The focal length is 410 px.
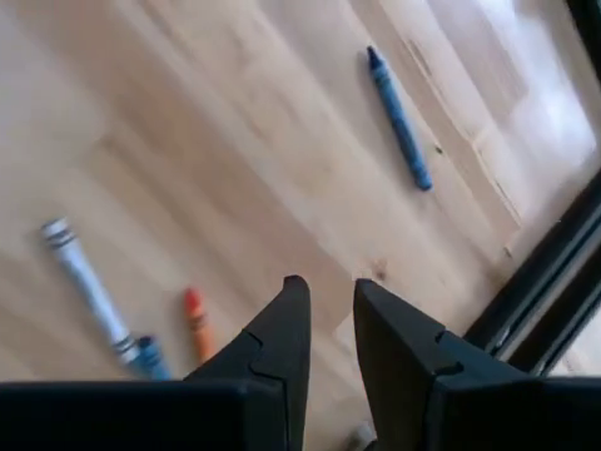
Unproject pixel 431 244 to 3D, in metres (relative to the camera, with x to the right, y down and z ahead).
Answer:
(0.088, 0.013, 0.274)

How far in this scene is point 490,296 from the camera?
0.305 m

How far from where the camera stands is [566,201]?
1.043ft

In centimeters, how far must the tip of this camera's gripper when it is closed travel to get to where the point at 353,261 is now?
14.6

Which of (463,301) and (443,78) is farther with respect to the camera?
(463,301)

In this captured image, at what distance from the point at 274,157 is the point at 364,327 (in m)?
0.146

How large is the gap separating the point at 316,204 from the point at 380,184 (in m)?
0.044

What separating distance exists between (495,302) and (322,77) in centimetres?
21.0

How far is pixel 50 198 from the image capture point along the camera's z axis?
0.607 feet

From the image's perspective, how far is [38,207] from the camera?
0.184 metres

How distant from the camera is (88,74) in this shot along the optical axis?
0.182m

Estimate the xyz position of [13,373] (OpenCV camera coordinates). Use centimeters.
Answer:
(-13.7, 7.1, 19.1)

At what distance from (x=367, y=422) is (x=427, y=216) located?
0.148 meters

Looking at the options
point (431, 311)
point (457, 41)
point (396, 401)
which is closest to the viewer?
point (396, 401)

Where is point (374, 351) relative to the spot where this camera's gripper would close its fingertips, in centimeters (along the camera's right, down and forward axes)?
(0.6, 0.8, -2.3)

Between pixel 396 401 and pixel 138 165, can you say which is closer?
pixel 396 401

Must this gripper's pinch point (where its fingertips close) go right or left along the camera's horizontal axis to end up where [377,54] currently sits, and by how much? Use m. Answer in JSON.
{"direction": "right", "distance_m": 0.034}

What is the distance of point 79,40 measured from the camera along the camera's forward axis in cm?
17.8

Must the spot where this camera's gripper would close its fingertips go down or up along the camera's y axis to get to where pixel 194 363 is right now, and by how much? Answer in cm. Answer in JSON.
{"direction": "down", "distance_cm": 5.9}

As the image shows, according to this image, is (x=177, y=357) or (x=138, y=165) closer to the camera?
(x=138, y=165)

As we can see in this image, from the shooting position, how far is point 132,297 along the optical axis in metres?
0.206

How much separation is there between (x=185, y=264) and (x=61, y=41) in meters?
0.117

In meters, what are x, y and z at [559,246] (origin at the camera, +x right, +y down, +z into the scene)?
(0.195, 0.016, 0.304)

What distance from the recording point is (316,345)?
25.3 centimetres

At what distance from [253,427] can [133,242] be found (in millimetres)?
184

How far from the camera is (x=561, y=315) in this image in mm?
316

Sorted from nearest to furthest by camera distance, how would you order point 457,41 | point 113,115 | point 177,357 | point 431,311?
point 113,115
point 177,357
point 457,41
point 431,311
